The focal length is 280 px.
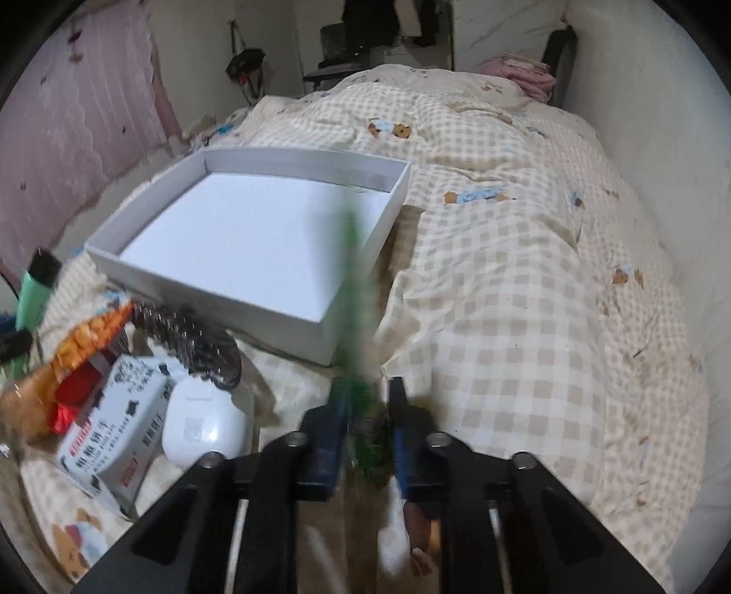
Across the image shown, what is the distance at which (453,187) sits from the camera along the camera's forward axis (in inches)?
10.67

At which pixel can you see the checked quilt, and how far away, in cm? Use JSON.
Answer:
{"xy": [501, 274], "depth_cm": 14.1}

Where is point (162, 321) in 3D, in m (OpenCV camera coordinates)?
(-0.120, 0.005, 0.133)

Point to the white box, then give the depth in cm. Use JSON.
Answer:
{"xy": [219, 293], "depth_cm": 12.6}

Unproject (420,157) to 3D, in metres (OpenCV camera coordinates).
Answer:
(0.067, -0.202, 0.324)

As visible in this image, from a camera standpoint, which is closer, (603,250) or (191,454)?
(191,454)

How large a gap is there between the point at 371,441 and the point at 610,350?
0.787ft

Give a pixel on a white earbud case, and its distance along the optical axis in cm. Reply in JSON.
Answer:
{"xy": [205, 424], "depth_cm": 9.4}

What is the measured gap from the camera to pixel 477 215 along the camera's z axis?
0.208m

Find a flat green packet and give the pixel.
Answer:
(353, 293)

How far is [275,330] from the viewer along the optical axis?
5.28 inches

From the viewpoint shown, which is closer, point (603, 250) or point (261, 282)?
point (261, 282)

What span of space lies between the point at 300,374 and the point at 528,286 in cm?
12.4

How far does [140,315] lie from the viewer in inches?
5.24

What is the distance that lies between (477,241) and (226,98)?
7.449ft

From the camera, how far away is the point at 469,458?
0.229ft

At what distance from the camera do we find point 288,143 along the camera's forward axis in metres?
0.310

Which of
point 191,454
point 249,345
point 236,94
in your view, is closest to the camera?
point 191,454

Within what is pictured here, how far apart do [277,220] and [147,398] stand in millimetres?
177

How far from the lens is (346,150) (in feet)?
1.027

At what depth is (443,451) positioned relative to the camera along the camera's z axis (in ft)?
0.241
